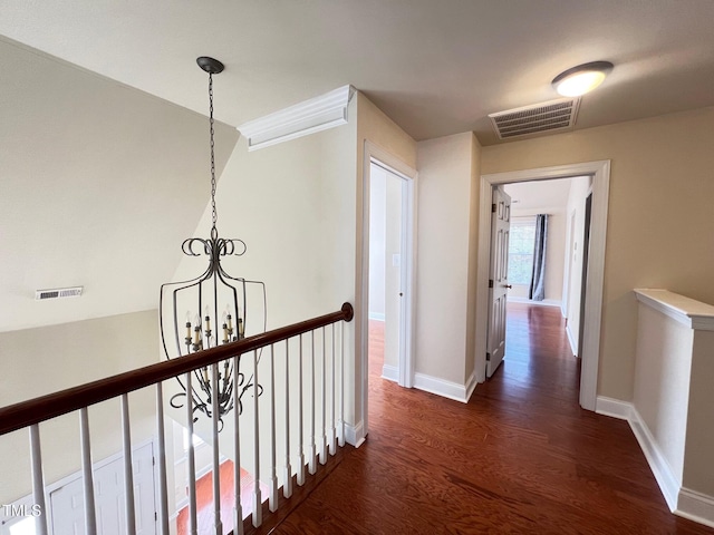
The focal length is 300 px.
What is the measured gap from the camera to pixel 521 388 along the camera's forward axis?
286 cm

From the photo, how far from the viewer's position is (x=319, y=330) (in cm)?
220

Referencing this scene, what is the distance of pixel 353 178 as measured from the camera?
191 centimetres

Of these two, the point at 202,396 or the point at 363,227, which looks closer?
the point at 363,227

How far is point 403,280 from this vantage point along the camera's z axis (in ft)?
9.27

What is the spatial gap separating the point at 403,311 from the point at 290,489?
5.33ft

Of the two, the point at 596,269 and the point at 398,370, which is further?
the point at 398,370

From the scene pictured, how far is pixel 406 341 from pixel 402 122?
1.90 metres

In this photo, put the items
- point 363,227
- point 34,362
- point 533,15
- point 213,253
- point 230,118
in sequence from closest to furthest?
point 533,15
point 213,253
point 363,227
point 230,118
point 34,362

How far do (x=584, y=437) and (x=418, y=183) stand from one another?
235 centimetres

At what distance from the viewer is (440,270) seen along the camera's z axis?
8.89 feet

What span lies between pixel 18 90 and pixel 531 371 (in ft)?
15.1

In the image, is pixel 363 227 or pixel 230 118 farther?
pixel 230 118

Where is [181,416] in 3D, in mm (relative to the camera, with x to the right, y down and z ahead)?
(-2071, 1755, 3527)

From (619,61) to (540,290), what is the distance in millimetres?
6414

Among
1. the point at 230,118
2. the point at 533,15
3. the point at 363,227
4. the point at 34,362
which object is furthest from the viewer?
the point at 34,362

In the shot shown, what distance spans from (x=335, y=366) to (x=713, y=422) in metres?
1.97

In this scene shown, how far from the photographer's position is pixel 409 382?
2855mm

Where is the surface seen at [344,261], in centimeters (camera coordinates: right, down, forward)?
(-9, -4, 198)

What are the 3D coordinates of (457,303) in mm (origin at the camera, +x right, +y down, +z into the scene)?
(885, 318, 2625)

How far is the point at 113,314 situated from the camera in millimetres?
3307

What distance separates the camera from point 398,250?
3129 millimetres

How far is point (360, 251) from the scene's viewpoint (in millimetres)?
1984
